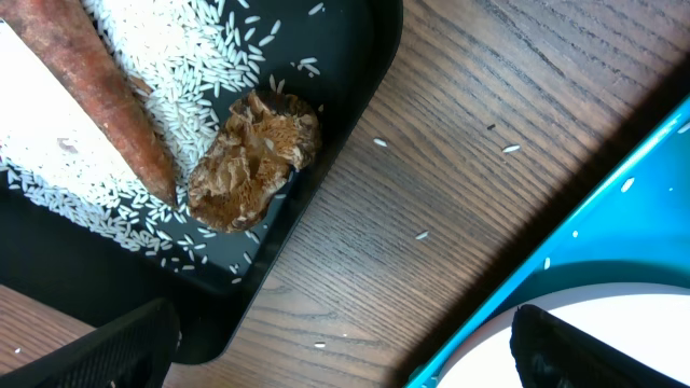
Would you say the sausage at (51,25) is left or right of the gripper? left
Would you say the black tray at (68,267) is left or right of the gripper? left
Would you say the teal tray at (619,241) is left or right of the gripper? right
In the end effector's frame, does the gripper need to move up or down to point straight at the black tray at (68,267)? down
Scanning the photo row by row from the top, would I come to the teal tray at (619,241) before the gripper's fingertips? yes
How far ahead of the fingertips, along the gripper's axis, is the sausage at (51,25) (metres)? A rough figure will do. 0.07
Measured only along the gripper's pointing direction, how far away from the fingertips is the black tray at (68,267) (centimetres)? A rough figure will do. 7
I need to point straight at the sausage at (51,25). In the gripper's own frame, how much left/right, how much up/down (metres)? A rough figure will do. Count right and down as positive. -0.11, -0.07
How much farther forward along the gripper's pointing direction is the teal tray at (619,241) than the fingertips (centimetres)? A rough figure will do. 6
